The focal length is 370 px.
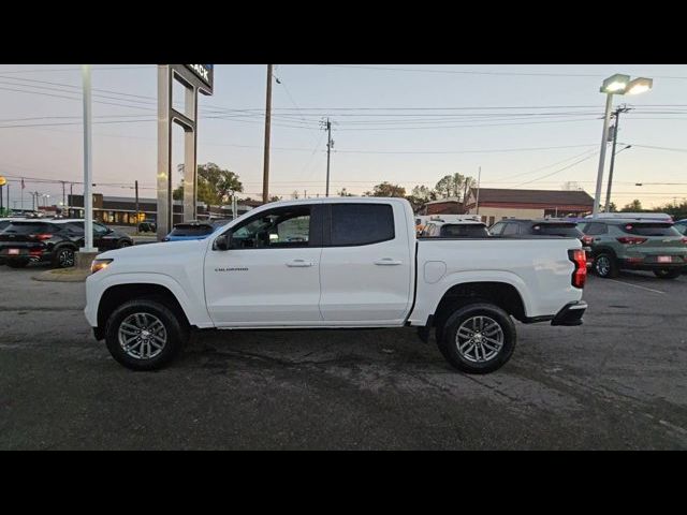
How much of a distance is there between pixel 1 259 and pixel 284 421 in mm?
12950

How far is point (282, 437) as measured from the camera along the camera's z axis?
9.48ft

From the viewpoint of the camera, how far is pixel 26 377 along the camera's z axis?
391cm

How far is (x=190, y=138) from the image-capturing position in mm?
20359

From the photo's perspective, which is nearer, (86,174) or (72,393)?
(72,393)

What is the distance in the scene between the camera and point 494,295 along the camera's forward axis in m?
4.34

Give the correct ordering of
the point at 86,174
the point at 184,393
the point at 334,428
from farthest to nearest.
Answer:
the point at 86,174, the point at 184,393, the point at 334,428

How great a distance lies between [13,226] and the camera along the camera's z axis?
11.3 meters

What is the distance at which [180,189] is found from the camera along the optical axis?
3127 inches

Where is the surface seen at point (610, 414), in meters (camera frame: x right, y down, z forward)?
(2.38, 1.40, 3.27)

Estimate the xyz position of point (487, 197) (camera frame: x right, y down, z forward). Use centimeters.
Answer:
(2554, -1054, 6488)

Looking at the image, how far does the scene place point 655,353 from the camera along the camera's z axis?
489 cm

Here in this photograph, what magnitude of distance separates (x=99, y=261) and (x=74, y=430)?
200cm

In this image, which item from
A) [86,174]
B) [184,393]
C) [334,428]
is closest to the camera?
[334,428]

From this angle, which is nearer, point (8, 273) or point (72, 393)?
point (72, 393)

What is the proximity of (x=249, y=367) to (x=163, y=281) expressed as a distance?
1348mm

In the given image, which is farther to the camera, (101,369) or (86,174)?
(86,174)

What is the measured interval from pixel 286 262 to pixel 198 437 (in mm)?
1839

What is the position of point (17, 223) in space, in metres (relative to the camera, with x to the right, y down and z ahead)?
(-10.09, -1.05, 11.35)

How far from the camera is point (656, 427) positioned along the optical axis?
10.1 feet

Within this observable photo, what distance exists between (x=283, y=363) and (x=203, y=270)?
143 centimetres

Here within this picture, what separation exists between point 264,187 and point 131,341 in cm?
1582

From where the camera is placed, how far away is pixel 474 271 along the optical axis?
4047 mm
